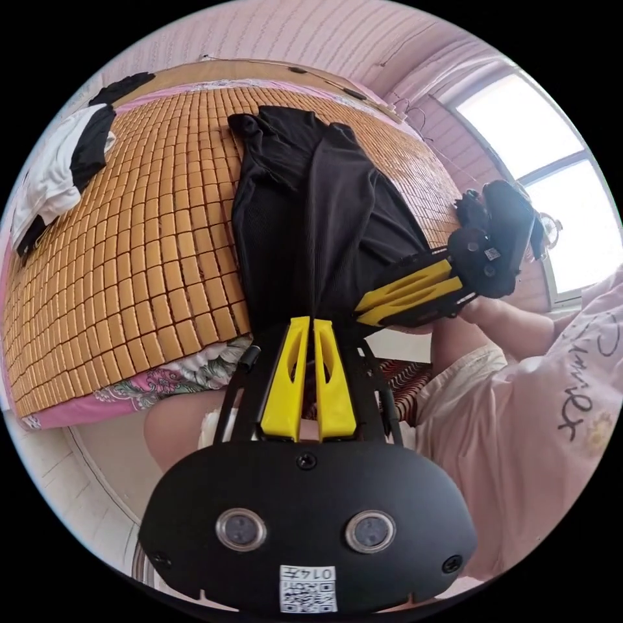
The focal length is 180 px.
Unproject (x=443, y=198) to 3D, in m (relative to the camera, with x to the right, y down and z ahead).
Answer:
(0.576, -0.531, 0.583)

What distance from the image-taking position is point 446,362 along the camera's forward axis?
0.357 m

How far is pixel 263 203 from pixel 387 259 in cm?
25.1

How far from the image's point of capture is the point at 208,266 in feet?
0.700

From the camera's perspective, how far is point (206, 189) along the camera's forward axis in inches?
8.58

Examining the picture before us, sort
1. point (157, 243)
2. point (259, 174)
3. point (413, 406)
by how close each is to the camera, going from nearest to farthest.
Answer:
point (157, 243) → point (259, 174) → point (413, 406)

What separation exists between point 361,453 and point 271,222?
29.1 centimetres

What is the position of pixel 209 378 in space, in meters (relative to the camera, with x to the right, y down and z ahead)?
(-0.140, 0.080, 0.213)

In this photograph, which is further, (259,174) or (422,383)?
(422,383)

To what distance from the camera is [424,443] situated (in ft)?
0.805

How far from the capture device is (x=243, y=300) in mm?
225

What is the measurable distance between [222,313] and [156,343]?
95mm

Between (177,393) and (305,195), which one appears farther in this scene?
(305,195)

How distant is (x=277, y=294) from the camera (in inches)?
9.46

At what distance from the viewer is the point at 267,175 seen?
256mm

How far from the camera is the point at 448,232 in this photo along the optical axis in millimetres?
518

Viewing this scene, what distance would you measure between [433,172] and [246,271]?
3.494ft

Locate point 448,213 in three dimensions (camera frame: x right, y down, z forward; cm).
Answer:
(56.4, -43.8, 56.4)

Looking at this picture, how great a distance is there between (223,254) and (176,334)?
4.79 inches

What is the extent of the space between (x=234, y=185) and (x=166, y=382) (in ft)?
1.032

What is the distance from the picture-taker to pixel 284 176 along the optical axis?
27.4 centimetres

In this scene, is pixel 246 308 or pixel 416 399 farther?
pixel 416 399

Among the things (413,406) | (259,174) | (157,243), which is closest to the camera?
(157,243)
